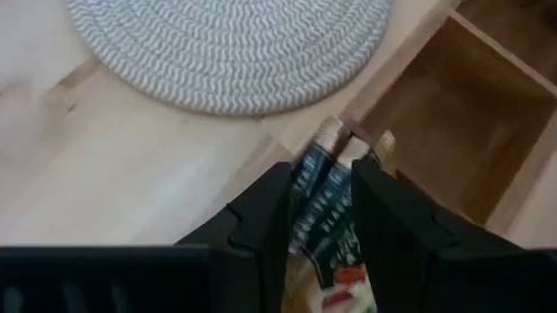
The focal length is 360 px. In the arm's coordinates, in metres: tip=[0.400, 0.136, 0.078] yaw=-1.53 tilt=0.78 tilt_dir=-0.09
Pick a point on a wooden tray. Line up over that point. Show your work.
Wooden tray: pixel (511, 79)
Spot straight below the gripper: (317, 187)
Offset right in the picture ≈ 0.099 m
Offset up in the picture ≈ 0.058 m
Picture right, in the arm's axes = (cos(yaw), sin(yaw)) = (cos(-1.53), sin(-1.53)) = (0.041, -0.999)
Picture up, in the arm's axes = (-sin(yaw), cos(yaw)) = (0.999, 0.041)
Move = offset right * picture right + offset up * picture up = 0.099 * (0.041, -0.999) + 0.058 * (0.999, 0.041) = (0.062, -0.097) m
Target = tip + move = (0.400, 0.136) + (0.062, -0.097) = (0.462, 0.039) m
Distance to move = sqrt(0.062^2 + (-0.097)^2) = 0.115 m
Lined up to begin with (within 0.02 m)? 0.115 >= 0.02, so no
